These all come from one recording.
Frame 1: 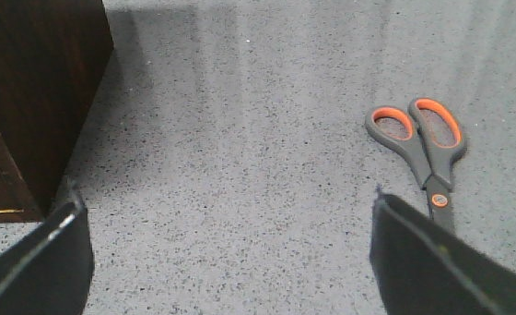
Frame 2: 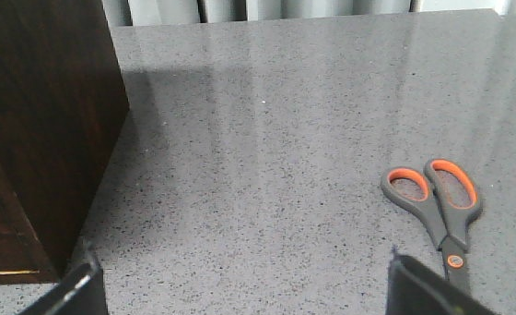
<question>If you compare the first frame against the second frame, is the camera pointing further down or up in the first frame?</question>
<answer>down</answer>
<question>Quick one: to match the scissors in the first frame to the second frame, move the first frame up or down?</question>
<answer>down</answer>
